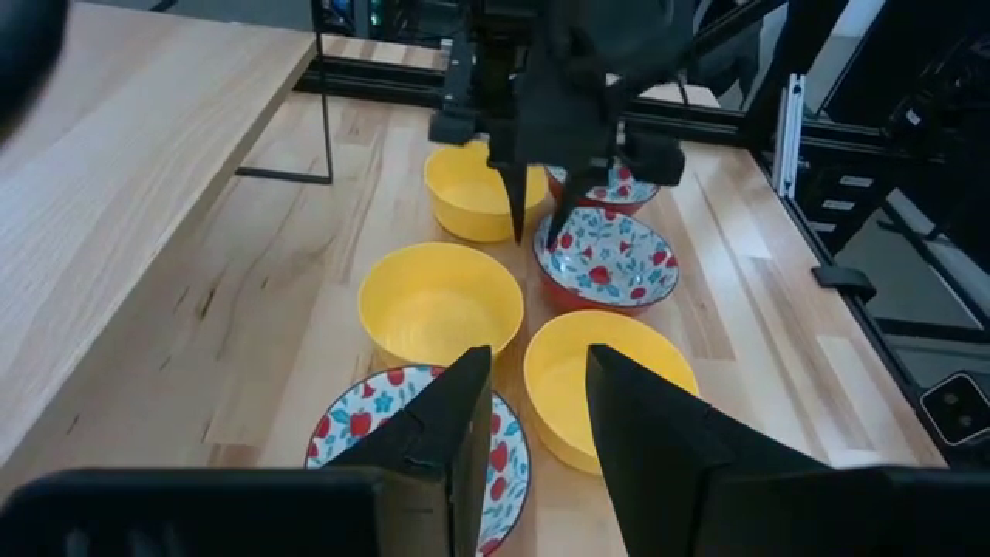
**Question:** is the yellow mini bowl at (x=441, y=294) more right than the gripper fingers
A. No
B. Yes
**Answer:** A

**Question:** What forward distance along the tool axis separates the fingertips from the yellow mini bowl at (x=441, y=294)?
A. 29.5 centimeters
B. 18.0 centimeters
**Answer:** A

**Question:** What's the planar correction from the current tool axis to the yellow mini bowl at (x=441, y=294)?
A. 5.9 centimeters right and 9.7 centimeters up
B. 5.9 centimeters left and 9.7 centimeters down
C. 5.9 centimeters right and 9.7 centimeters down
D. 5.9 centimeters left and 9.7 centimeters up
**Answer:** B

